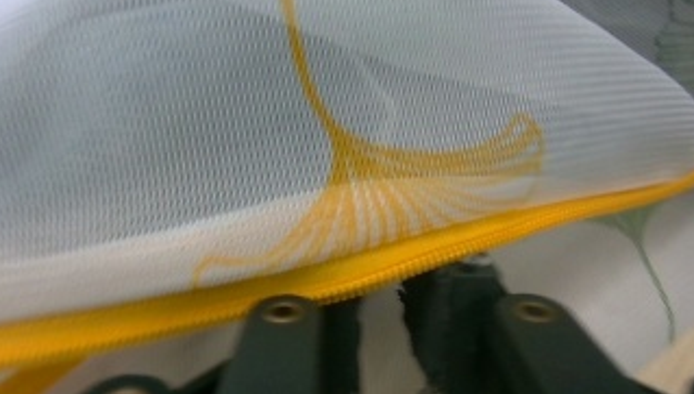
<question>distance from camera to the point at (55, 112)? Answer in metres. Digits only.</question>
<answer>0.083</answer>
<question>Compute the depth of the point at (318, 75) in camera coordinates. Answer in metres. Digits only.</question>
<answer>0.086</answer>
<question>is the point at (383, 240) further away than 0.06 m from cam
Return a boolean.</question>
<answer>true</answer>
<question>How far off is the point at (236, 18) from the point at (55, 112)? Answer in metres. Digits only.</question>
<answer>0.036</answer>
<question>dist the point at (571, 155) to the point at (383, 240)? Answer in metres. Digits only.</question>
<answer>0.042</answer>
<question>If you stretched a string from the point at (292, 14) straight to the point at (318, 75), how long would it be? Answer in metres. Digits only.</question>
<answer>0.012</answer>
